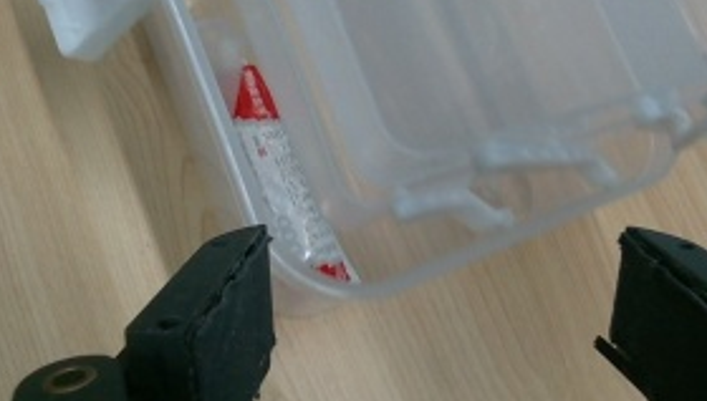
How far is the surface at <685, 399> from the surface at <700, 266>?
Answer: 0.020 m
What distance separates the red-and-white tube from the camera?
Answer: 0.272 m
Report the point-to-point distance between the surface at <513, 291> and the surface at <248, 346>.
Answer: 0.237 m
